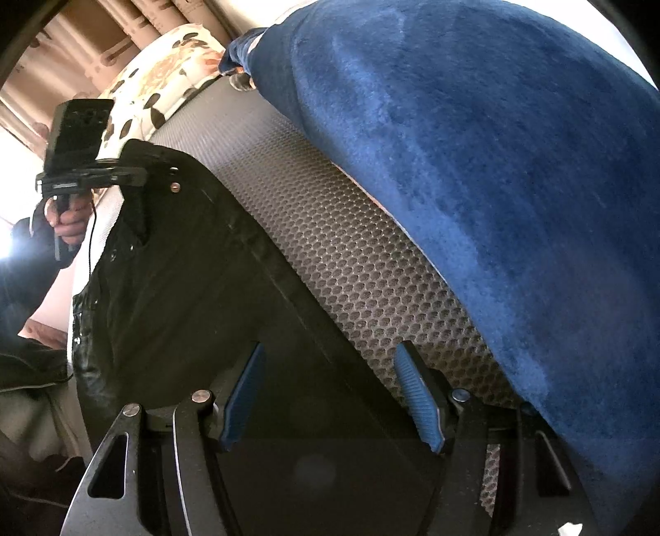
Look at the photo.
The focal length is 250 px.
Query: Of the black pants at (173,297) and the blue blanket at (495,173), which one is farther from the camera?
Result: black pants
Query: Of the surface at (358,111) and the surface at (251,194), which one is farther from the camera?
Result: surface at (251,194)
Query: Of the surface at (418,391) and the surface at (370,283), which one is farther from the camera?
Result: surface at (370,283)
